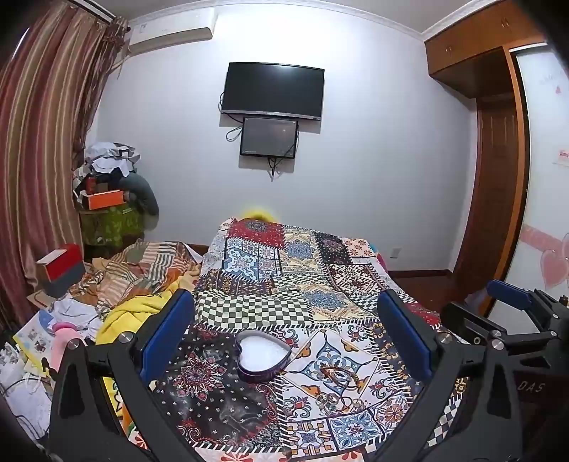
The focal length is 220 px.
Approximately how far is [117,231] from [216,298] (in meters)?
1.262

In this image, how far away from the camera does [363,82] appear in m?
1.404

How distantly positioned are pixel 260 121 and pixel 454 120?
1907 millimetres

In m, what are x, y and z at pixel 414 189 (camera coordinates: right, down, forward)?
(1.148, -0.350, 1.680)

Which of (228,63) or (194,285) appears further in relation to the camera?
(228,63)

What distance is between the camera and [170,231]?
167.9cm

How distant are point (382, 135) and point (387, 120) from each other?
14.9 cm

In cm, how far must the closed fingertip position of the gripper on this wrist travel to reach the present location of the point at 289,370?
28.7

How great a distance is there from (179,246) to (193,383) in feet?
3.055

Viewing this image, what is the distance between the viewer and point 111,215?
1.150m

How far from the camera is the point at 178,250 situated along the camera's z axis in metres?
1.061

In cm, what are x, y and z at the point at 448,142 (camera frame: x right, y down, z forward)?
(158.4, -83.6, 155.8)

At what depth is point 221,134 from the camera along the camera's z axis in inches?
58.54

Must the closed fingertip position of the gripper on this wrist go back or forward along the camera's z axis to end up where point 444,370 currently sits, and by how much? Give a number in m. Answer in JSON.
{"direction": "back", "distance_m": 0.085}

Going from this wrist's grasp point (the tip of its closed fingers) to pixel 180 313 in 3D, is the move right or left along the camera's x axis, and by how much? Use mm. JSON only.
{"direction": "left", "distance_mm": 51}

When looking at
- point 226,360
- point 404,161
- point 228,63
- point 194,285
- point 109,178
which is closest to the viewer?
point 226,360

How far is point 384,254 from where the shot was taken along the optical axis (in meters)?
1.856

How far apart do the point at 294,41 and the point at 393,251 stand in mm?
2038

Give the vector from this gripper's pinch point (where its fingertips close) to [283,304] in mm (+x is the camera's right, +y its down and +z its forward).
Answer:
(-5, 138, 348)

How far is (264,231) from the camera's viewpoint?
3.098 ft

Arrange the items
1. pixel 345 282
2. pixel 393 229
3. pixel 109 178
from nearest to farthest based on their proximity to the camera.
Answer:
pixel 345 282
pixel 109 178
pixel 393 229

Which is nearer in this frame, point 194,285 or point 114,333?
point 114,333

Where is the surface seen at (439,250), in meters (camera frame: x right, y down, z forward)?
(1.617, 0.222, 1.881)

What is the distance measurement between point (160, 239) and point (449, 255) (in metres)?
2.919

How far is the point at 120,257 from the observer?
925 mm

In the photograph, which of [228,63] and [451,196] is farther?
[451,196]

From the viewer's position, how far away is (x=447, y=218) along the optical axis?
177.8 cm
